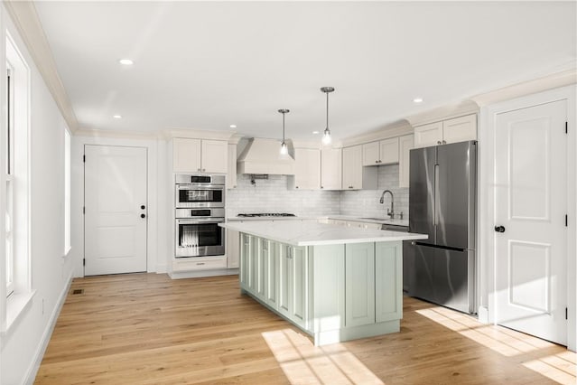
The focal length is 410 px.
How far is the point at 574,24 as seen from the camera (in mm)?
2505

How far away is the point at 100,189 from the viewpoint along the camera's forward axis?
6.59m

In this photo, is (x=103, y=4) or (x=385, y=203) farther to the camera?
(x=385, y=203)

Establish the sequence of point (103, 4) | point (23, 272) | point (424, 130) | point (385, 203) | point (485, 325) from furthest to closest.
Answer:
1. point (385, 203)
2. point (424, 130)
3. point (485, 325)
4. point (23, 272)
5. point (103, 4)

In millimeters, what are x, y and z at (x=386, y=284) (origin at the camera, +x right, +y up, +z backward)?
(918, -855, -3793)

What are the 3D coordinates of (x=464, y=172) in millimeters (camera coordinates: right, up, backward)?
(1905, 220, -4401)

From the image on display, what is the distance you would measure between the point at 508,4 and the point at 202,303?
4.22 metres

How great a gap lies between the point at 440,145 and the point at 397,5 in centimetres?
276

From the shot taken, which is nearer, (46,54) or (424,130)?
(46,54)

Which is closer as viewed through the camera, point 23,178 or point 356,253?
point 23,178

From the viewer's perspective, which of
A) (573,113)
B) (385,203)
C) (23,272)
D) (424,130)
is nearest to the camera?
(23,272)

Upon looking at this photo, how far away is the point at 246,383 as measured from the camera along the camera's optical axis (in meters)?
2.78

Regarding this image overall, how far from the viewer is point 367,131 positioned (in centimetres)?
639

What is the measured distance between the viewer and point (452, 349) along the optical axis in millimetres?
3387

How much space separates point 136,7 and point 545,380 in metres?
3.58

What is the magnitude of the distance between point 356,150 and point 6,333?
5.75 meters

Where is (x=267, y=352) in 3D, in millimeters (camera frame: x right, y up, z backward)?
(-169, -1310, -3323)

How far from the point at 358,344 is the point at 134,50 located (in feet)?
9.72

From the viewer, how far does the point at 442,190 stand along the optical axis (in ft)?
15.3

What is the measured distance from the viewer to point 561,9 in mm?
2301

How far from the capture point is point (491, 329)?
3.92 m

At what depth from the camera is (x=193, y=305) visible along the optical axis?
478 centimetres

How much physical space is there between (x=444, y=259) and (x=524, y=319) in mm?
1030
